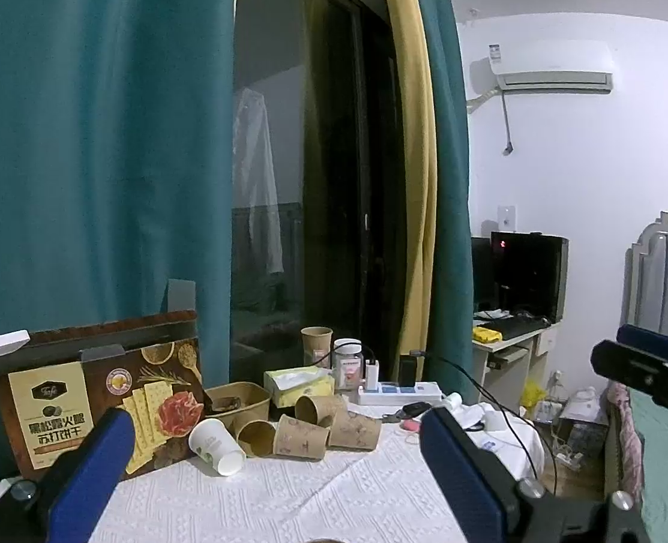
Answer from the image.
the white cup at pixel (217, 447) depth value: 52 centimeters
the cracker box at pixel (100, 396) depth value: 43 centimeters
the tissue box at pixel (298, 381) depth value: 71 centimeters
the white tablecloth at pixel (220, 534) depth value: 38 centimeters
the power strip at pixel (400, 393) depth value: 80 centimeters
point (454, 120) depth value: 130 centimeters
